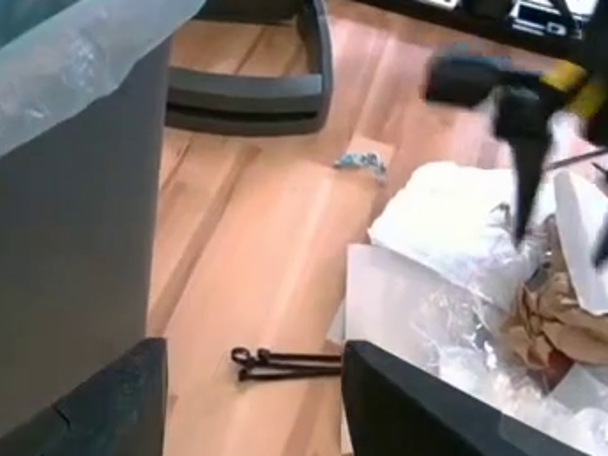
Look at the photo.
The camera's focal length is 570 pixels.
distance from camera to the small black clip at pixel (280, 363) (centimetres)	37.2
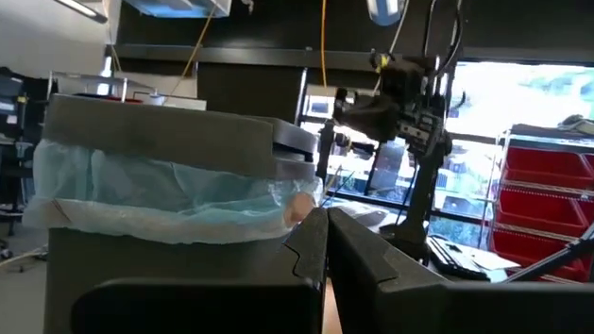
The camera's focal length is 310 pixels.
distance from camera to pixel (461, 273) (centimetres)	99.0
